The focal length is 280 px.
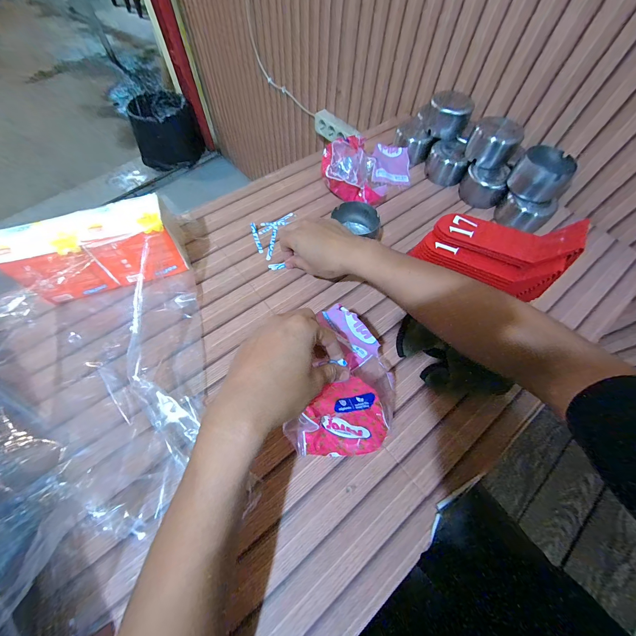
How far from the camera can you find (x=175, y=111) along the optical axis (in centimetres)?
150.8

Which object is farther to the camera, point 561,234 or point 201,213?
point 201,213

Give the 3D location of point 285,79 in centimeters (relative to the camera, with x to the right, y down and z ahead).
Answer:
(-11.5, -83.4, 96.4)

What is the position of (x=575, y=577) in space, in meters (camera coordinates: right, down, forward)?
(0.479, 0.482, 0.512)

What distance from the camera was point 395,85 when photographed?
67.7cm

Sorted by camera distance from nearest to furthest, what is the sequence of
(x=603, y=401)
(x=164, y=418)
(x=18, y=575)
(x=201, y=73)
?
(x=18, y=575)
(x=603, y=401)
(x=164, y=418)
(x=201, y=73)

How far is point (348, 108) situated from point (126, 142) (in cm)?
206.1

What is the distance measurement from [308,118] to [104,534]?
117.1 centimetres

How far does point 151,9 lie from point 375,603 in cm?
221.8

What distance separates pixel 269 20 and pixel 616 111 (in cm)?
97.8

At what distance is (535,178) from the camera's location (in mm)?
454

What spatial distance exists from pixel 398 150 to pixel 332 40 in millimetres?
469

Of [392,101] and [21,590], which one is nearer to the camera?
[21,590]

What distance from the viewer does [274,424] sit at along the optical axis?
196 mm

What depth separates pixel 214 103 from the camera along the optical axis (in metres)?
1.462

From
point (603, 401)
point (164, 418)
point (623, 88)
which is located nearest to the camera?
point (603, 401)

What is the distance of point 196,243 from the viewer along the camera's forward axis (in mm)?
468

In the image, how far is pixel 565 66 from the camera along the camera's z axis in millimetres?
445

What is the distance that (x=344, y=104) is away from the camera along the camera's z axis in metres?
0.819

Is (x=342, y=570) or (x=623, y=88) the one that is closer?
(x=342, y=570)

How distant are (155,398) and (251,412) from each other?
0.660 feet

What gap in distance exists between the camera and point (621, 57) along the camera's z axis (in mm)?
401

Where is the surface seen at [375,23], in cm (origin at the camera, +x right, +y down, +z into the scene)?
(13.3, -68.0, 63.8)
